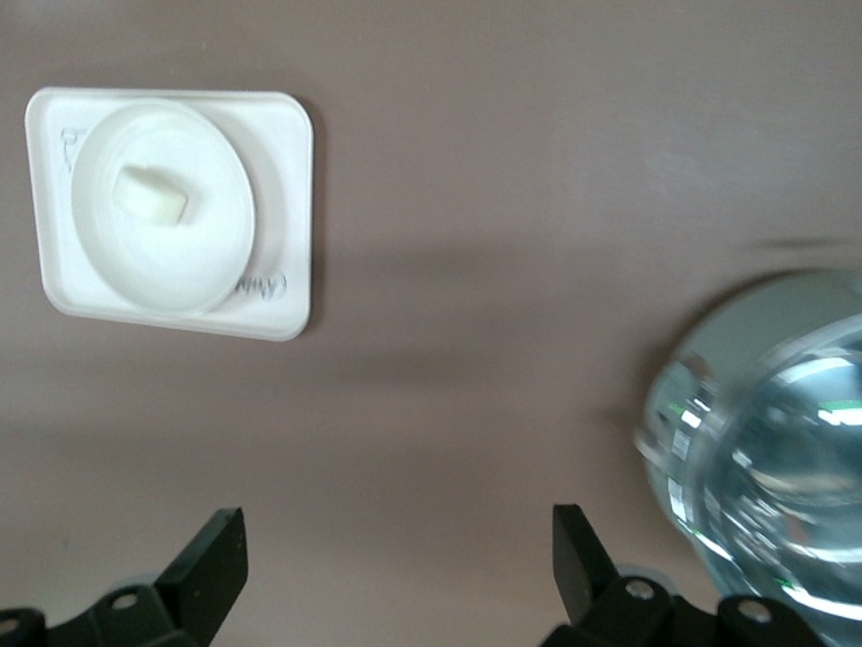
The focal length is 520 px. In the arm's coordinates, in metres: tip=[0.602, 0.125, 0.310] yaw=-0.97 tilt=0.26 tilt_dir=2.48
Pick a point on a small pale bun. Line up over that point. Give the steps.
Small pale bun: at (152, 196)
Going straight down, the gripper lands at: (505, 327)
Offset right in the picture ≈ -0.306 m
Offset up in the picture ≈ 0.116 m
Picture right, in the arm's axes = (cos(yaw), sin(yaw)) = (cos(-0.97), sin(-0.97)) = (0.565, -0.825)
Picture up, in the arm's axes = (-sin(yaw), cos(yaw)) = (0.825, 0.565)
Move = offset right · picture right + offset up · picture up = -0.306 · (0.565, -0.825) + 0.116 · (0.825, 0.565) = (-0.077, 0.318) m
New position = tip + move = (0.602, 0.125) + (-0.077, 0.318) = (0.525, 0.443) m
Length of the move = √((-0.077)² + 0.318²) = 0.327 m
Lined up already (within 0.02 m)? 0.327 ≥ 0.02, so no
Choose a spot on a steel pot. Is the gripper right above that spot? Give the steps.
Steel pot: at (768, 432)
Going straight down, the gripper lands at: (505, 327)
Offset right in the picture ≈ 0.198 m
Offset up in the picture ≈ -0.062 m
Picture right, in the arm's axes = (cos(yaw), sin(yaw)) = (cos(-0.97), sin(-0.97)) = (0.565, -0.825)
Picture up, in the arm's axes = (-sin(yaw), cos(yaw)) = (0.825, 0.565)
Move = offset right · picture right + offset up · picture up = 0.198 · (0.565, -0.825) + (-0.062) · (0.825, 0.565) = (0.061, -0.198) m
New position = tip + move = (0.602, 0.125) + (0.061, -0.198) = (0.663, -0.073) m
Length of the move = √(0.061² + (-0.198)²) = 0.207 m
Lined up (within 0.02 m)? 0.207 ≥ 0.02, so no
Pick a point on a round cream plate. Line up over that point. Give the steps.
Round cream plate: at (206, 264)
Going straight down, the gripper lands at: (505, 327)
Offset right in the picture ≈ -0.288 m
Offset up in the picture ≈ 0.052 m
Picture right, in the arm's axes = (cos(yaw), sin(yaw)) = (cos(-0.97), sin(-0.97)) = (0.565, -0.825)
Picture up, in the arm's axes = (-sin(yaw), cos(yaw)) = (0.825, 0.565)
Move = offset right · picture right + offset up · picture up = -0.288 · (0.565, -0.825) + 0.052 · (0.825, 0.565) = (-0.120, 0.267) m
New position = tip + move = (0.602, 0.125) + (-0.120, 0.267) = (0.482, 0.392) m
Length of the move = √((-0.120)² + 0.267²) = 0.293 m
Lined up already (within 0.02 m)? 0.293 ≥ 0.02, so no
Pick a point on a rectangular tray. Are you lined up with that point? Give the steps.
Rectangular tray: at (286, 162)
Going straight down, the gripper lands at: (505, 327)
Offset right in the picture ≈ -0.198 m
Offset up in the picture ≈ 0.145 m
Picture right, in the arm's axes = (cos(yaw), sin(yaw)) = (cos(-0.97), sin(-0.97)) = (0.565, -0.825)
Picture up, in the arm's axes = (-sin(yaw), cos(yaw)) = (0.825, 0.565)
Move = offset right · picture right + offset up · picture up = -0.198 · (0.565, -0.825) + 0.145 · (0.825, 0.565) = (0.008, 0.245) m
New position = tip + move = (0.602, 0.125) + (0.008, 0.245) = (0.610, 0.370) m
Length of the move = √(0.008² + 0.245²) = 0.245 m
Lined up (within 0.02 m)? 0.245 ≥ 0.02, so no
